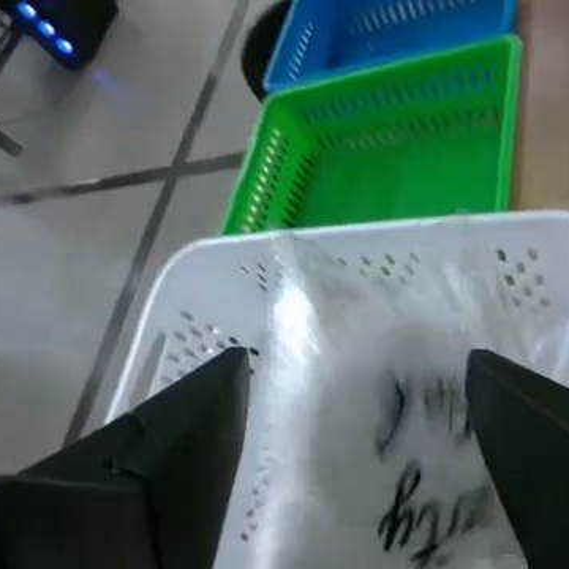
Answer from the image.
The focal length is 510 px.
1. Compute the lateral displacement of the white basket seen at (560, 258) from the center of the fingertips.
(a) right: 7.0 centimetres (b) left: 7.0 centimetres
(a) right: 7.0 centimetres
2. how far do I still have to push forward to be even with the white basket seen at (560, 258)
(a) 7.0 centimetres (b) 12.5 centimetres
(a) 7.0 centimetres
